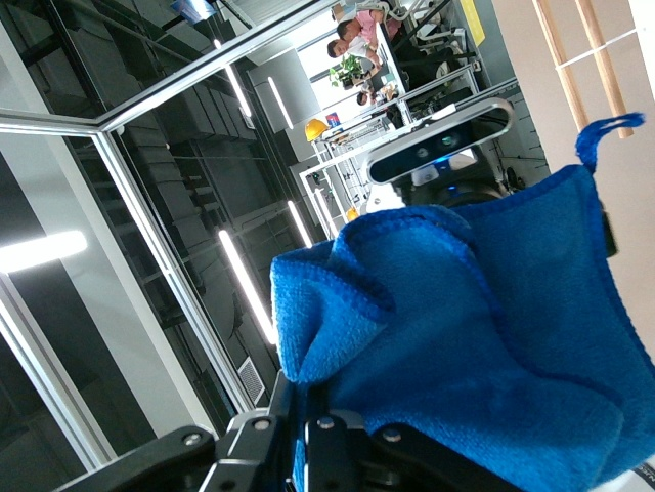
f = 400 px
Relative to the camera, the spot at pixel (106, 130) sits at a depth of 44.2 in.
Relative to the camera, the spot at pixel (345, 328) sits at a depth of 5.1 in.
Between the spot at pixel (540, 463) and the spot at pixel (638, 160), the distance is 29.4 in.
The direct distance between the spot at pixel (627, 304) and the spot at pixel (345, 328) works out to 41.1 in.
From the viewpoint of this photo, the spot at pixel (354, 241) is 5.5 in away.
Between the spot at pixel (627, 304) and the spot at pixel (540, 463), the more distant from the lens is the spot at pixel (627, 304).
